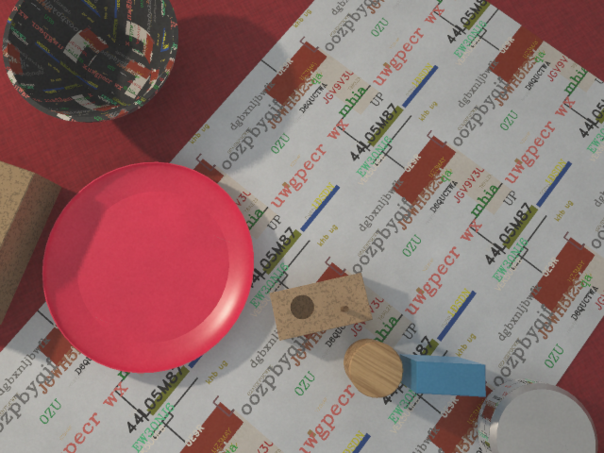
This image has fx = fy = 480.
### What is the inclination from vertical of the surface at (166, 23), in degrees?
26°.

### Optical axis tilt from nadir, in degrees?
10°.

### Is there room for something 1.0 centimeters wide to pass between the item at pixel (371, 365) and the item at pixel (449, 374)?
No.

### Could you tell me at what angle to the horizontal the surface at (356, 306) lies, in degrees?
0°.

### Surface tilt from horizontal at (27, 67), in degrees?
62°.

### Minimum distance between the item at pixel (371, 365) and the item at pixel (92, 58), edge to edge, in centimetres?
26.0 centimeters.

